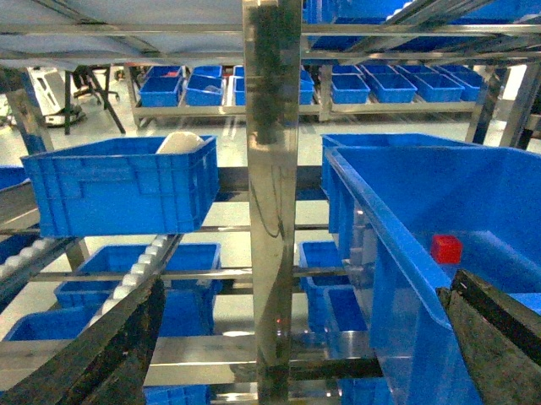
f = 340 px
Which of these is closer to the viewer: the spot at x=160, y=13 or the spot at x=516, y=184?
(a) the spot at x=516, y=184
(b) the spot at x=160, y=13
b

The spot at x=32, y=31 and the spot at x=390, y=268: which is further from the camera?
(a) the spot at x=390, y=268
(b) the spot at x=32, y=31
b

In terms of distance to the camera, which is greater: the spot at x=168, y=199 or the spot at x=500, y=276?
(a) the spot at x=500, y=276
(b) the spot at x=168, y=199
b

